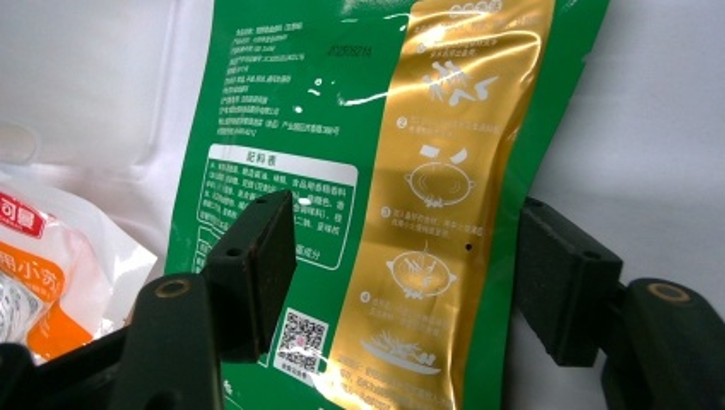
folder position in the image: no folder in this image
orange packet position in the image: [41, 263]
